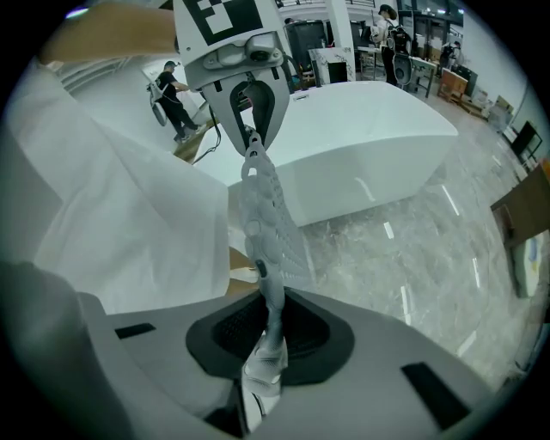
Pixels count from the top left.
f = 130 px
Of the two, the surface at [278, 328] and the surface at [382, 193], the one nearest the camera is the surface at [278, 328].
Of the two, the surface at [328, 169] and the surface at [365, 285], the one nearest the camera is the surface at [328, 169].
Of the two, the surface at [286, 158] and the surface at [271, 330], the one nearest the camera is the surface at [271, 330].
